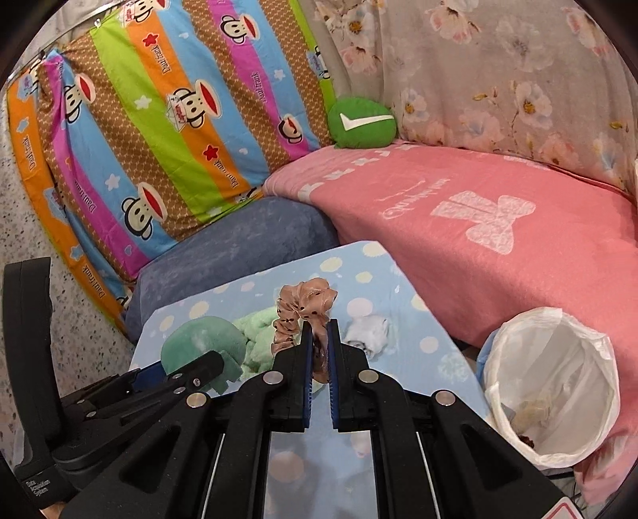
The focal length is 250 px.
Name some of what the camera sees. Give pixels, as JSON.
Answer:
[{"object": "white-lined bin", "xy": [558, 383]}]

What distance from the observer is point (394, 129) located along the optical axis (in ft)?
3.569

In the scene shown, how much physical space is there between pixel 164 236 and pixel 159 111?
1.686 ft

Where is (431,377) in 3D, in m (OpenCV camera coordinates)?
(0.151, 0.149, 0.289)

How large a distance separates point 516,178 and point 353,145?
811mm

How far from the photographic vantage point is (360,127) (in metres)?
1.078

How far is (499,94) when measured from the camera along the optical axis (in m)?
0.548

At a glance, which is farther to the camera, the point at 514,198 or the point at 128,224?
the point at 128,224

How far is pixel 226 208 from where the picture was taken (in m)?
1.023

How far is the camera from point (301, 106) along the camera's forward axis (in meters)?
1.002

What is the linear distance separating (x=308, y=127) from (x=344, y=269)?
0.897m

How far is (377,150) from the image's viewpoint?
102.5cm

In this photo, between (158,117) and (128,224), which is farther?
(128,224)

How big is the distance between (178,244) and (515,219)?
3.819ft

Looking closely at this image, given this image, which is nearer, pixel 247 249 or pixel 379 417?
pixel 379 417

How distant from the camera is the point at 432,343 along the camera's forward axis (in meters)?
0.330

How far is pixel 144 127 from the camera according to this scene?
62.4 centimetres

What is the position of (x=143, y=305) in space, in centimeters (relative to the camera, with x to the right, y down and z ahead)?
(-57.6, 12.1, 64.7)
